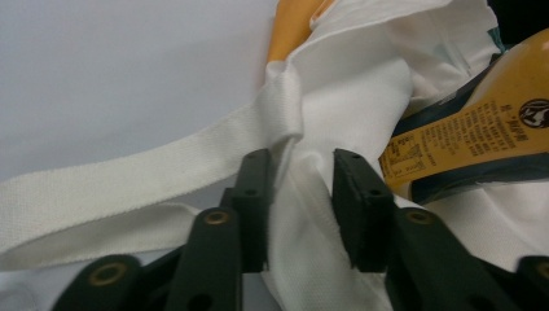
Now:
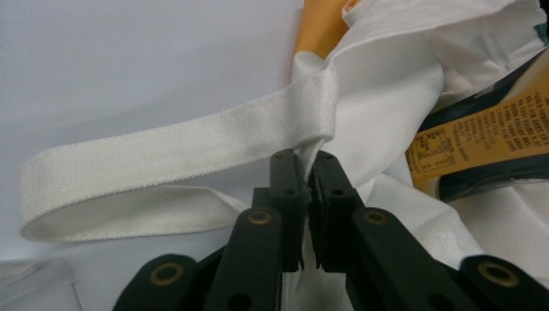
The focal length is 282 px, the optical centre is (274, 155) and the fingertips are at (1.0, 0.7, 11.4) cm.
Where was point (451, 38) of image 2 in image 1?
[415, 45]
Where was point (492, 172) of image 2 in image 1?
[459, 176]
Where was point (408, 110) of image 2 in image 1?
[381, 110]
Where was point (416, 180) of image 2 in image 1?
[389, 185]
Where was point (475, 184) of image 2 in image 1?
[445, 187]
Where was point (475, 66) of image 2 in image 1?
[440, 73]
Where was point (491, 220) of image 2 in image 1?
[463, 221]
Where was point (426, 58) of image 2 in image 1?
[392, 59]
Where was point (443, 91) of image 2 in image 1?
[413, 96]
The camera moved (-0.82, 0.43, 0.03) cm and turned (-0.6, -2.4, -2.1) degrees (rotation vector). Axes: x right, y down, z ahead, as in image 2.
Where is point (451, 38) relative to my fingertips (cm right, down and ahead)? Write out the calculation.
In image 1: (415, 45)
Lens distortion: small
Without the rotation = (415, 45) rotated by (0.6, 2.4, 2.1) degrees = (435, 45)
Shift in x = 435 - 451 = -16 px
Pixels from centre = 435 - 274 = 161 px
Depth = (focal length · move right - pixels from centre · move ahead) / shift = (282 · (-0.82) - 161 · 0.03) / (-16) = (-231.24 - 4.83) / (-16) = -236.07 / (-16) = 14.8 cm
Right of the camera = (x - centre x) · depth / focal length = (451 - 274) · 14.8 / 282 = 9.3 cm
Down from the camera = (y - centre y) · depth / focal length = (38 - 155) · 14.8 / 282 = -6.1 cm
From the fingertips = (right, down, depth) - fingertips = (9.3, -6.1, 14.8) - (1.0, 0.7, 11.4) = (8.3, -6.8, 3.4) cm
Between the fingers? no
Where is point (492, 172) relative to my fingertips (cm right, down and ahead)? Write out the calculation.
In image 1: (459, 176)
Lens distortion: small
Without the rotation = (459, 176) rotated by (0.6, 2.4, 2.1) degrees = (475, 181)
Shift in x = 475 - 492 = -17 px
Pixels from centre = 475 - 274 = 201 px
Depth = (focal length · move right - pixels from centre · move ahead) / shift = (282 · (-0.82) - 201 · 0.03) / (-17) = (-231.24 - 6.03) / (-17) = -237.27 / (-17) = 14.0 cm
Right of the camera ≈ 11.0 cm
Down from the camera ≈ 0.9 cm
From the fingertips = (right, down, depth) - fingertips = (11.0, 0.9, 14.0) - (1.0, 0.7, 11.4) = (10.0, 0.2, 2.6) cm
Between the fingers? no
